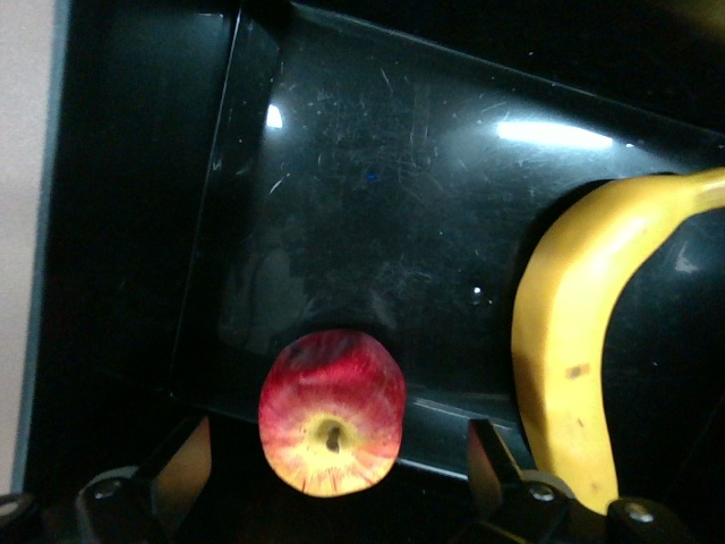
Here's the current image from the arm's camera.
(1) Given the wrist camera frame, should the end effector be moved up or down to point directly at the banana near (555, 351)?
Solution: up
(2) What's the straight-line gap from fingertip to the small red apple near (333, 411) (inches)?
Solution: 0.7
(3) How far forward of the tool tip is the banana near (555, 351), along the tool axis (inches)?
Solution: 1.3
(4) Compute the lateral displacement of the banana near (555, 351) from the center of the fingertips. I need it in inches.
Solution: 3.7 right
